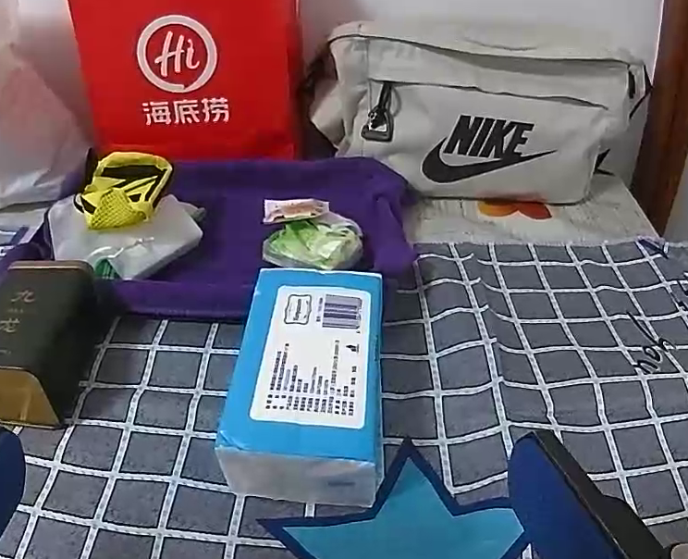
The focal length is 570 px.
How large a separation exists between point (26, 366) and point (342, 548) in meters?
0.226

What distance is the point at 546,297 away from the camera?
0.482 m

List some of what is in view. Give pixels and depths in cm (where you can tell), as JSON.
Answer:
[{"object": "blue tissue pack", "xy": [313, 379], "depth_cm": 33.1}, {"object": "green packet", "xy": [313, 245], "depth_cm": 48.6}, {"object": "dark green tin", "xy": [26, 342], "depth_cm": 33.7}, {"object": "purple cloth", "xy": [239, 231], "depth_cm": 54.2}, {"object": "yellow mesh pouch", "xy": [123, 190]}]

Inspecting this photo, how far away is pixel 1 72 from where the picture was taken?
1.570 ft

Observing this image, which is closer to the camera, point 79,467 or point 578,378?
point 79,467

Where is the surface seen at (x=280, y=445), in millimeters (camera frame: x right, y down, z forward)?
(-33, 89, 296)

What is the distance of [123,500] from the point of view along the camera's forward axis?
318 millimetres

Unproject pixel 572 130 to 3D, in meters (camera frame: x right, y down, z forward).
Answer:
(0.246, -0.154, 0.557)

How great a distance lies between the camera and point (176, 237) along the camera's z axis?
0.483 meters

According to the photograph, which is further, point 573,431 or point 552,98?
point 552,98

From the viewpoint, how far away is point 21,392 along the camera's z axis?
33.3 centimetres

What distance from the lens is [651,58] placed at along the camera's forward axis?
64.8cm

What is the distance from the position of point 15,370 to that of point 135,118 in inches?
13.71

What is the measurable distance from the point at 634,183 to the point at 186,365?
0.674m

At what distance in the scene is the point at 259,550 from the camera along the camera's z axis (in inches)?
11.71

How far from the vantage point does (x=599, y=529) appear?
0.257 ft

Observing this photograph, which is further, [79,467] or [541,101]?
[541,101]

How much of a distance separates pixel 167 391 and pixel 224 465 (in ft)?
0.341
